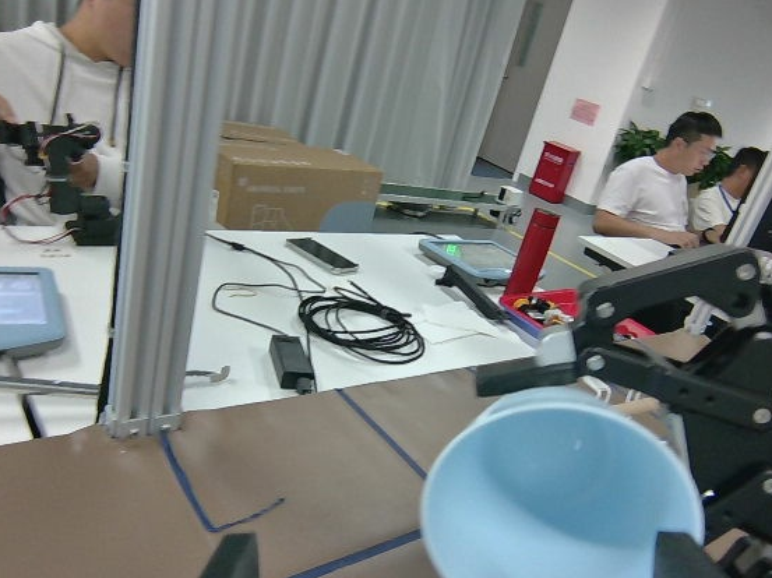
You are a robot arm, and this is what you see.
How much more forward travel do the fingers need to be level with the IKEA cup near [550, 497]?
8.1 cm
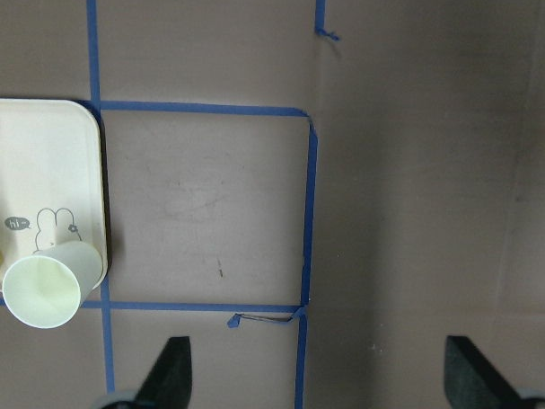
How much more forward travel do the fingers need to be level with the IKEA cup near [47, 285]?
26.6 cm
